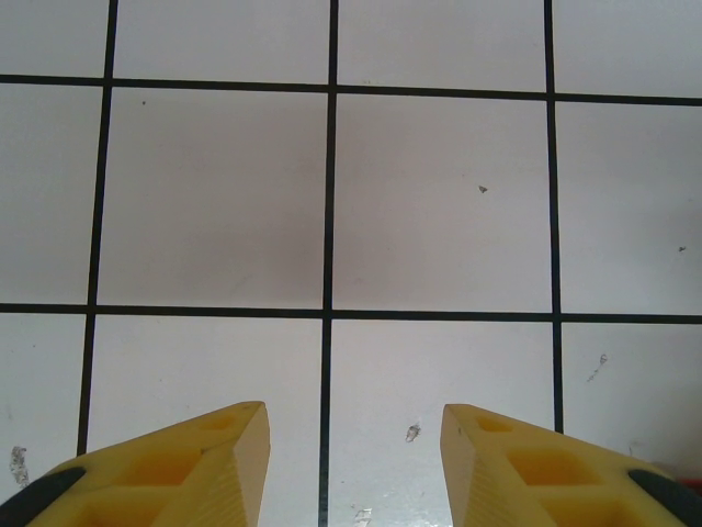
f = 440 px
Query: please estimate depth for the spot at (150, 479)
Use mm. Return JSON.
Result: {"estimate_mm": 70}
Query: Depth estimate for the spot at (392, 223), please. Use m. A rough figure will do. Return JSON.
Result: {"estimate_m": 0.19}
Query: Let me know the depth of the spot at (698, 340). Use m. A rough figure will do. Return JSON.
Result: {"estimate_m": 0.19}
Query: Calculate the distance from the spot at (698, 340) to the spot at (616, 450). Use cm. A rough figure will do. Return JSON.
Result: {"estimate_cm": 6}
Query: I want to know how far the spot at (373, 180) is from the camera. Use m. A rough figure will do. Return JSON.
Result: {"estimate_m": 0.19}
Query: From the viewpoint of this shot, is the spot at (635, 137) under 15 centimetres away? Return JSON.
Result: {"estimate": false}
